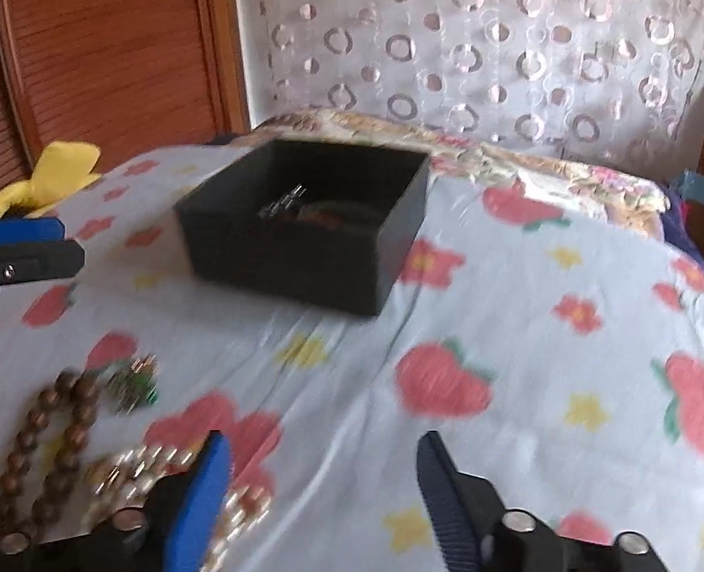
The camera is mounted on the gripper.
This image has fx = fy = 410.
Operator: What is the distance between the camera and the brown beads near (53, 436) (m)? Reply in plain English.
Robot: I'd estimate 0.16 m.
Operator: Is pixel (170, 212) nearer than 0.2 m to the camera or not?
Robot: Nope
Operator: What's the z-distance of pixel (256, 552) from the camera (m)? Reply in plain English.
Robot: That's 0.13 m.
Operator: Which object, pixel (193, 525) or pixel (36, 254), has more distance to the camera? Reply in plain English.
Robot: That would be pixel (36, 254).
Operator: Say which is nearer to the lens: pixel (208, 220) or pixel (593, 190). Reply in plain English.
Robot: The closer one is pixel (208, 220).
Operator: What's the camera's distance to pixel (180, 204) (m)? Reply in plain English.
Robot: Maybe 0.22 m.
